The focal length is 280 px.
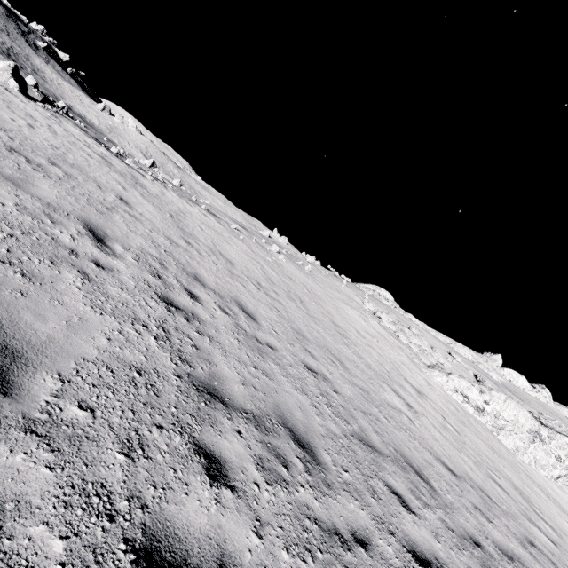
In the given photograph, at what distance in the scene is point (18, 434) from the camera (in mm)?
2158

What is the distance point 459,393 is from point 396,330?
5.44 m

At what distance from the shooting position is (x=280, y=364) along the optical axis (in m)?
6.73

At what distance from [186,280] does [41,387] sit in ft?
15.3

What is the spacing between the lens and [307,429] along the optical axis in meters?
5.09

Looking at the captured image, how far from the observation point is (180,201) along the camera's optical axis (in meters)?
15.9

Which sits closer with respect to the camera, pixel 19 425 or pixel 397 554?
pixel 19 425

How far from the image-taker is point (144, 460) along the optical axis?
104 inches

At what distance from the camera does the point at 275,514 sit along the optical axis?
3143mm

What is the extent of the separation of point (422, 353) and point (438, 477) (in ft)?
45.3

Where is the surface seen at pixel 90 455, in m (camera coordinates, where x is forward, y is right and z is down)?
(2.37, -1.62, 1.43)

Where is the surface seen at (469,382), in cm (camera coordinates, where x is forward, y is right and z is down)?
(1775, 1162, 618)

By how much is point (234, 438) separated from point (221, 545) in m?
1.26

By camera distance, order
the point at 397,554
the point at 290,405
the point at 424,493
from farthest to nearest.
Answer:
1. the point at 424,493
2. the point at 290,405
3. the point at 397,554

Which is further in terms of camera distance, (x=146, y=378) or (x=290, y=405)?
(x=290, y=405)

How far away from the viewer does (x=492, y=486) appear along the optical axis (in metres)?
9.80

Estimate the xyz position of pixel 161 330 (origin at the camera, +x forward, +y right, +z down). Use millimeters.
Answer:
(4625, -2002, 759)

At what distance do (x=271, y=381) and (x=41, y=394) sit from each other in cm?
383

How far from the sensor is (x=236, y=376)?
4.99 meters

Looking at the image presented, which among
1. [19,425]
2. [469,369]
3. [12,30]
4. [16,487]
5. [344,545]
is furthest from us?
[12,30]

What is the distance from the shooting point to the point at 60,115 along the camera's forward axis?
16.9m

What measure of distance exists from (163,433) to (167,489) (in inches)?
23.0

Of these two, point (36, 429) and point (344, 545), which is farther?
point (344, 545)
